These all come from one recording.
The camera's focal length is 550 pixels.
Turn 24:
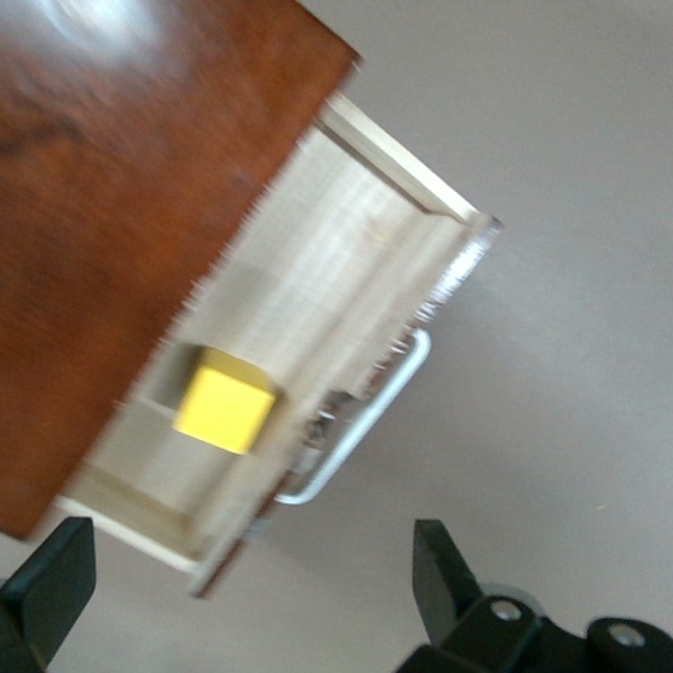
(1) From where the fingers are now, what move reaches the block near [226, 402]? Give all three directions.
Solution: left by 3.1 cm, then up by 0.5 cm, then forward by 19.7 cm
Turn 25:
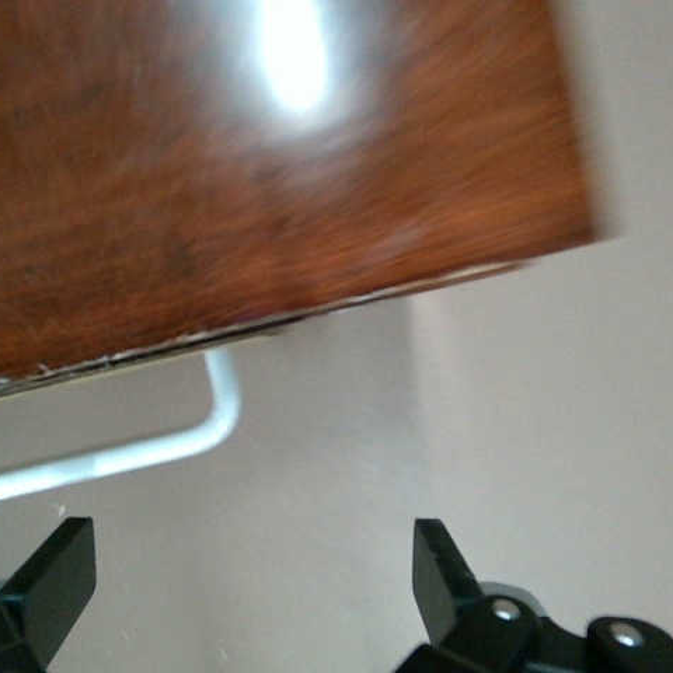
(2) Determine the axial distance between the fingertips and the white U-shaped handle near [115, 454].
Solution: roughly 16.3 cm
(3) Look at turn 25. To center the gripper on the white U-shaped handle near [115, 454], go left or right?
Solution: left
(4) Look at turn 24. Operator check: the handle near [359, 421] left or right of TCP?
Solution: right
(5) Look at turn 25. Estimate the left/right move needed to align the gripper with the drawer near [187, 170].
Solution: left by 1.0 cm
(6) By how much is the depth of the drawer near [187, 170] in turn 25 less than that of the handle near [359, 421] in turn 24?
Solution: 25.6 cm
